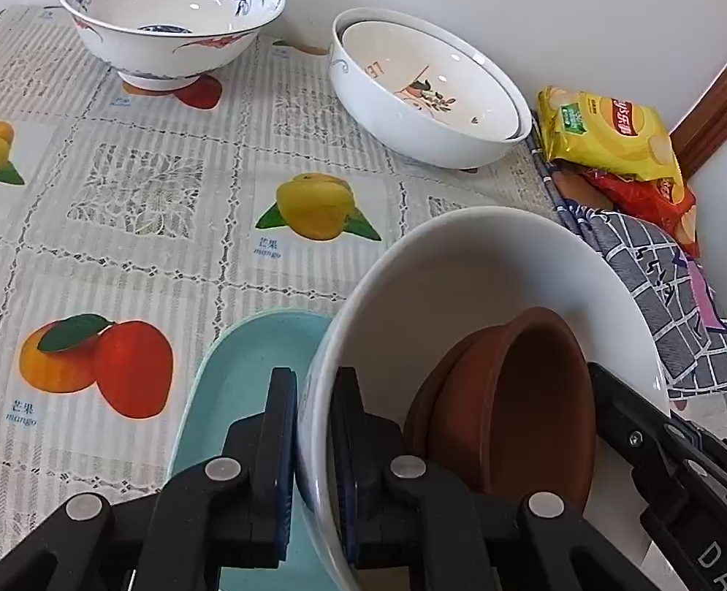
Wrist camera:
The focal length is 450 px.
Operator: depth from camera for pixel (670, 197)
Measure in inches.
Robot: Relative to the camera, pixel (670, 197) sits at a depth of 18.3 inches.
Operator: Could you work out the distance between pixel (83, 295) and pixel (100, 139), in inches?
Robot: Measured in 3D, the distance from pixel (83, 295) to pixel (100, 139) is 4.8 inches.
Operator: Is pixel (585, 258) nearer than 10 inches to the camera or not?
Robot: yes
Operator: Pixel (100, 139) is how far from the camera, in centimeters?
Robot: From the lens, pixel (100, 139) is about 25.6 centimeters away.
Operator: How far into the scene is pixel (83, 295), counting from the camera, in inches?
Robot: From the viewpoint of this photo, pixel (83, 295) is 8.2 inches away.
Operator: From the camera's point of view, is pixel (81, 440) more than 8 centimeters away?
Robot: yes
